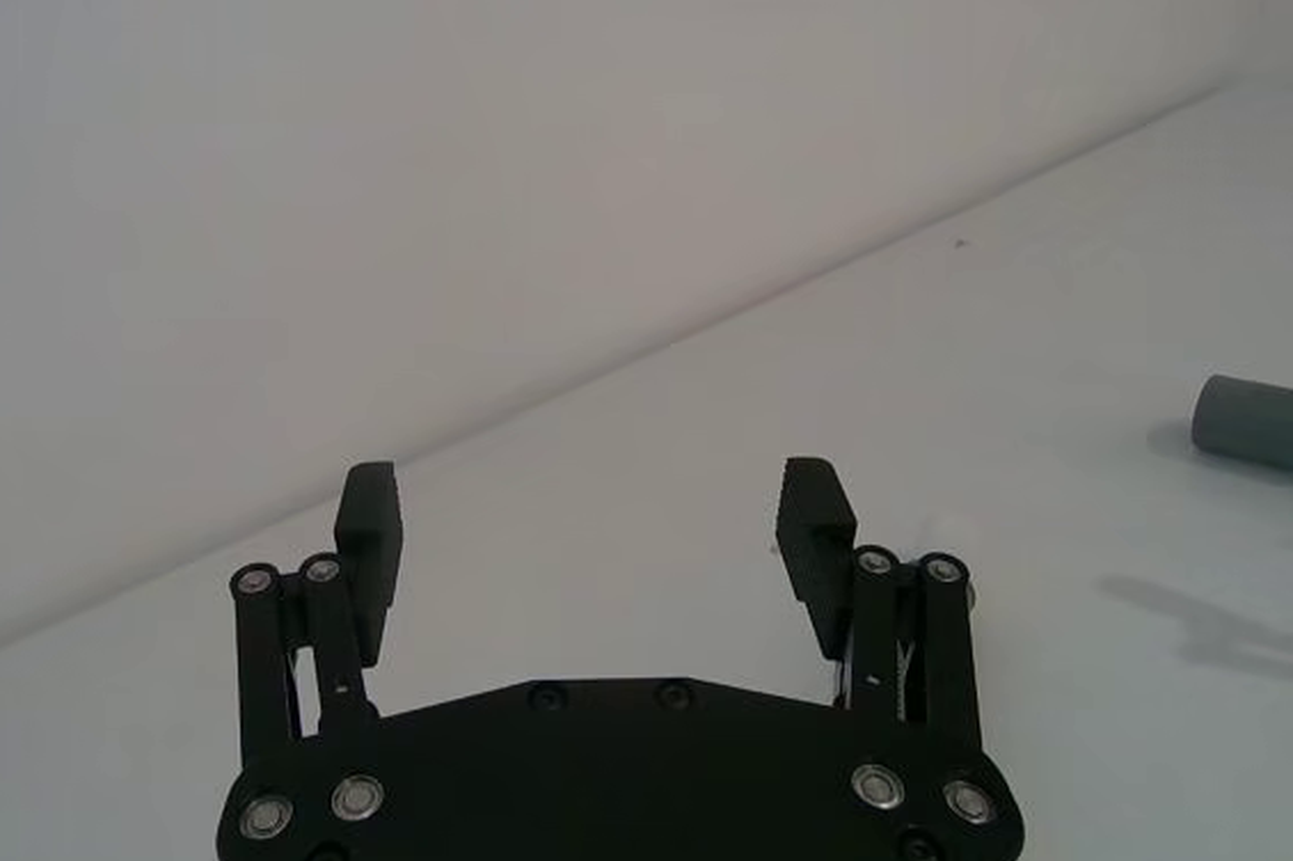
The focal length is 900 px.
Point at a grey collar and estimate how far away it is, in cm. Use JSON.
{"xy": [1246, 422], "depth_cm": 32.9}
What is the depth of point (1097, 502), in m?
0.355
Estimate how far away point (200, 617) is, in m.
0.416
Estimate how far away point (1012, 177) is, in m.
0.619
